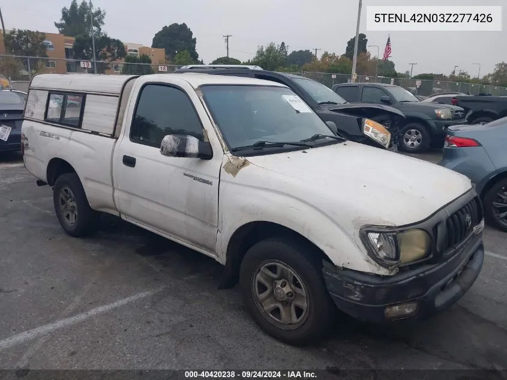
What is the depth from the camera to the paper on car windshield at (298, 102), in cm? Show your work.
Edges: (286, 94), (307, 112)
Real size across the view: about 27.8 cm
Size in pixels = sqrt((307 - 286)^2 + (112 - 94)^2) = 28 px
Focal length: about 420 px
Distance = focal length * real size / size in pixels = 420 * 27.8 / 28 = 417.0 cm
